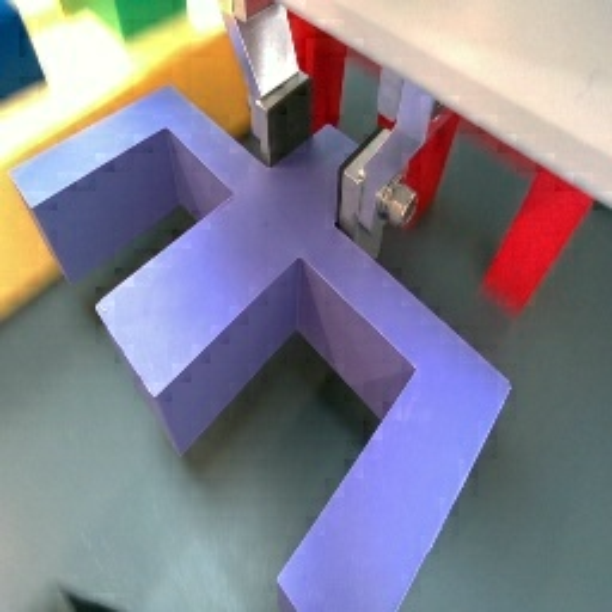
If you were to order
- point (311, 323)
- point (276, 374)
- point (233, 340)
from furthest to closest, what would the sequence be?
point (276, 374) → point (311, 323) → point (233, 340)

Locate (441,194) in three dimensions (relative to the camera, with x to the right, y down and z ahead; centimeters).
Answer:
(8.2, -4.8, 21.6)

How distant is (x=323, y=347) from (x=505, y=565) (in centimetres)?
8.4

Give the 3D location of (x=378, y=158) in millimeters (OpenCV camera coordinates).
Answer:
(25, -34, 115)

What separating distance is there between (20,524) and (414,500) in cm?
13.2

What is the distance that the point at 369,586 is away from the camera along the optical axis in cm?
7.8

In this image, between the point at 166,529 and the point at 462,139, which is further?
the point at 462,139

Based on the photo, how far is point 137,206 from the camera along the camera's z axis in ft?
0.522

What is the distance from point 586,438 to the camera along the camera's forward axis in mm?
151

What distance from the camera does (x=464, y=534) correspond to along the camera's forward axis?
132 millimetres

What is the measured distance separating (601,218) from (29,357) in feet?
0.976

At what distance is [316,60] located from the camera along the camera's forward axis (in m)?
0.198

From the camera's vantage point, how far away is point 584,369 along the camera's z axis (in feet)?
0.542

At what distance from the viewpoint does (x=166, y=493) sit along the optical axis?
13.4 centimetres

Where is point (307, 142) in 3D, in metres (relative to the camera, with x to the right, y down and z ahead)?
(0.003, -0.049, 0.150)

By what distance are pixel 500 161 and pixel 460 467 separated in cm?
19.3

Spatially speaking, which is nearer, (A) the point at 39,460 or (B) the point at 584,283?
(A) the point at 39,460

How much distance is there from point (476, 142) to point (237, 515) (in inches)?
8.71

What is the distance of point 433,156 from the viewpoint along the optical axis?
0.585 ft

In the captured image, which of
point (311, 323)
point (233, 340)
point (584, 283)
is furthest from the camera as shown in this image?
point (584, 283)

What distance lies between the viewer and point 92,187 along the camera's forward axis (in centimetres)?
14.0

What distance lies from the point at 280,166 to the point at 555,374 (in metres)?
0.138

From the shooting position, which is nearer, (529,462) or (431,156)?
(529,462)
